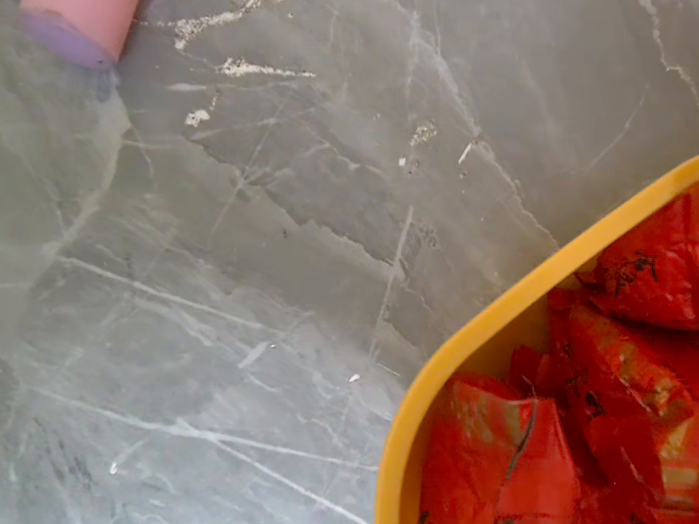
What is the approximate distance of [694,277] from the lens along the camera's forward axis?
0.121 meters

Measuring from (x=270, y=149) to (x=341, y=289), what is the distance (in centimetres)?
5.1

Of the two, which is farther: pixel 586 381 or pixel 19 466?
pixel 19 466

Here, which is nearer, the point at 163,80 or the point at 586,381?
the point at 586,381

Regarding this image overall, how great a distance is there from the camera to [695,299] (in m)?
0.125

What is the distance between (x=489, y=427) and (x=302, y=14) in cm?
15.2

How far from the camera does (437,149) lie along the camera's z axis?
196mm

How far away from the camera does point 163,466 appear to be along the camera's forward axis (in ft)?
0.599

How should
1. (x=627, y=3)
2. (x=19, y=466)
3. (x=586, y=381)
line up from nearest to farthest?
(x=586, y=381) → (x=19, y=466) → (x=627, y=3)

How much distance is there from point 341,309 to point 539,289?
0.267ft

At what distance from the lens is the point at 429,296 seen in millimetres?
189

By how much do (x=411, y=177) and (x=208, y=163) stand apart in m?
0.068

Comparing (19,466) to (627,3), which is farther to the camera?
(627,3)

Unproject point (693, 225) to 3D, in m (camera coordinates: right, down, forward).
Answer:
(0.085, -0.009, 0.121)

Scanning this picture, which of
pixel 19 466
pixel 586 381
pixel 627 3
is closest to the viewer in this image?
pixel 586 381

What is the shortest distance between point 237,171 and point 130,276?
4.7 centimetres

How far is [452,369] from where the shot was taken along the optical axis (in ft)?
0.398

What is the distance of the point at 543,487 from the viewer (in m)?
0.101

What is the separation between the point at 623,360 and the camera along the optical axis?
0.142 m

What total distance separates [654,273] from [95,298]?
0.171 meters

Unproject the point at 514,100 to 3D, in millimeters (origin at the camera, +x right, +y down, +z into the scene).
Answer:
(63, -56, 199)

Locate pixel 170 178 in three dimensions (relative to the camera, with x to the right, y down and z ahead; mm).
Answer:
(-56, -25, 194)

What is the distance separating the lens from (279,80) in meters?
0.199
